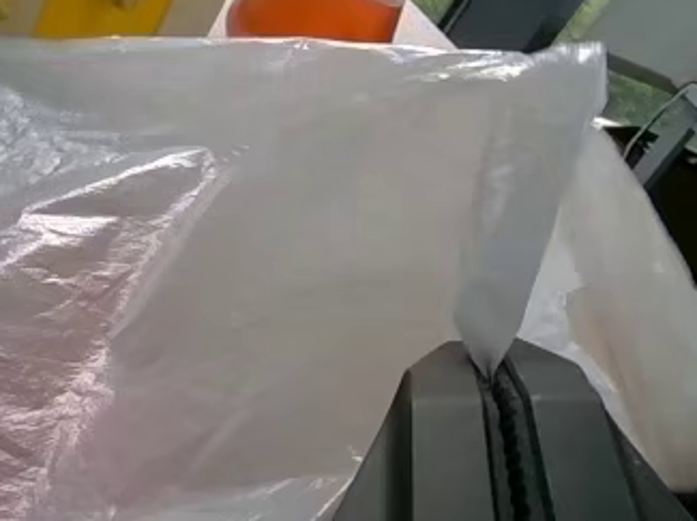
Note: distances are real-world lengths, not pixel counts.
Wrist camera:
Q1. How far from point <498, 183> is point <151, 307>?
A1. 6.9 cm.

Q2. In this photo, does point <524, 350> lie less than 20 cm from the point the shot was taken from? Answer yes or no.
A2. Yes.

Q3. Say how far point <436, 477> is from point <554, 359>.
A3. 2.2 cm.

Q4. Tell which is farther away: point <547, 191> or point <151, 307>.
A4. Point <151, 307>.

